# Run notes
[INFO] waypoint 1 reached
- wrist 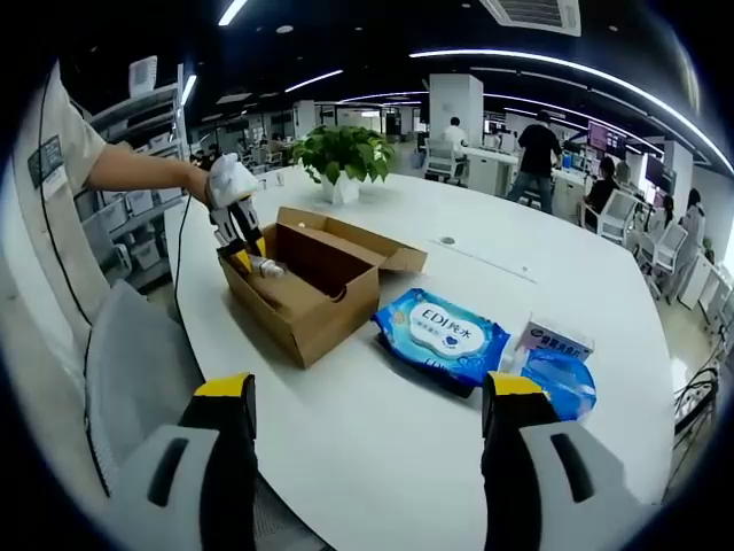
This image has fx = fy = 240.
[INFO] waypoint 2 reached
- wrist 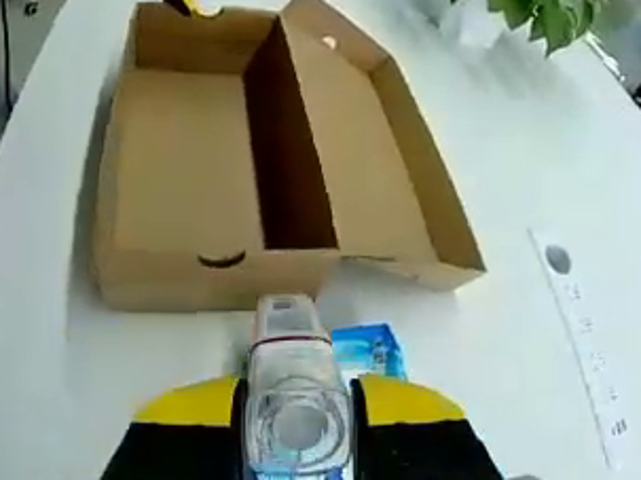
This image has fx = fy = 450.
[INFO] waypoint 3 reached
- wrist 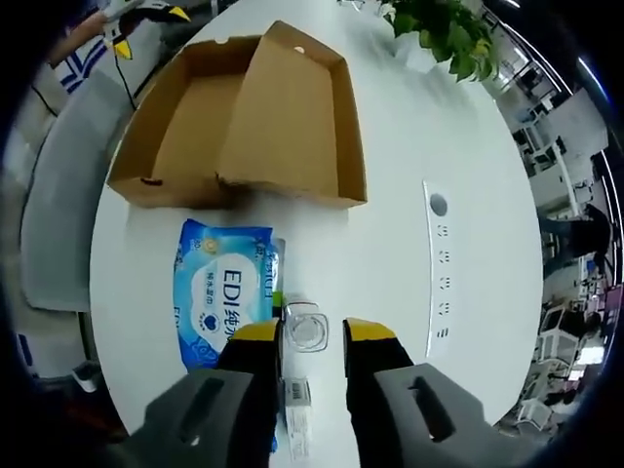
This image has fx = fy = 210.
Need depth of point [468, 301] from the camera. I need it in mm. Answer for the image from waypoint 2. The camera is 402 millimetres from point [468, 301].
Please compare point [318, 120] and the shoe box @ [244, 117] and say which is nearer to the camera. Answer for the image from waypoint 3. The closer one is the shoe box @ [244, 117].
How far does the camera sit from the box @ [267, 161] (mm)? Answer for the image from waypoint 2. I'd say 420 millimetres.
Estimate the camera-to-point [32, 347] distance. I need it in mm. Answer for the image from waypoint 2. 269 millimetres or so.
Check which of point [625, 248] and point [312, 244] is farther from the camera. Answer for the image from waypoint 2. Point [625, 248] sits farther back.
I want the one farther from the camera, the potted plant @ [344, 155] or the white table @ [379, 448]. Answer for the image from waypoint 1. The potted plant, I'd say.
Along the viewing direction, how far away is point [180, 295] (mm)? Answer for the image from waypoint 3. 183 millimetres from the camera.
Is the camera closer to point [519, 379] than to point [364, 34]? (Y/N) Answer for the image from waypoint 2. Y
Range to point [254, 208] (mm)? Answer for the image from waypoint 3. 251 millimetres from the camera.
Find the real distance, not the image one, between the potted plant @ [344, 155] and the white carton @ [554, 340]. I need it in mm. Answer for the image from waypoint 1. Looks like 756 millimetres.
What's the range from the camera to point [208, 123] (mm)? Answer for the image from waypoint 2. Around 427 millimetres.
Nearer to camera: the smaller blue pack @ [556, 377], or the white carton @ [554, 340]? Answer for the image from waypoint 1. The smaller blue pack is the nearer one.
